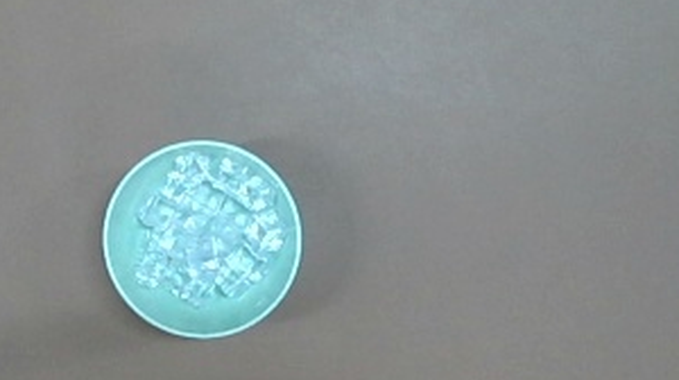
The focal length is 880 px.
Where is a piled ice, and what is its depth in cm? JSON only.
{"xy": [216, 234], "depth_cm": 61.9}
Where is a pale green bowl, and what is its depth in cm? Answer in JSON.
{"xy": [220, 317], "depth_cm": 61.8}
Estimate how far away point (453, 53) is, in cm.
62.8
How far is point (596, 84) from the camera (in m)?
0.630
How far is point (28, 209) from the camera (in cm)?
64.5
